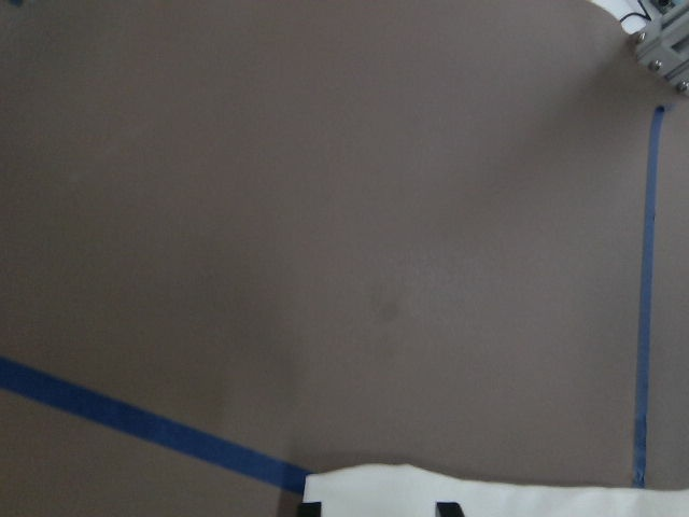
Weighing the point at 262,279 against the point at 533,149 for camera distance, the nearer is the point at 262,279.
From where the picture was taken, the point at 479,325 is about 27.6 centimeters away.
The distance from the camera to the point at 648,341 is 32.5 centimeters.
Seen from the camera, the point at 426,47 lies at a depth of 32.6 centimeters.
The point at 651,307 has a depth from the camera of 33.7 centimeters.
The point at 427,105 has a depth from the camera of 31.1 centimeters.
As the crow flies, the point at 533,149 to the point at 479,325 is 13.7 centimeters.
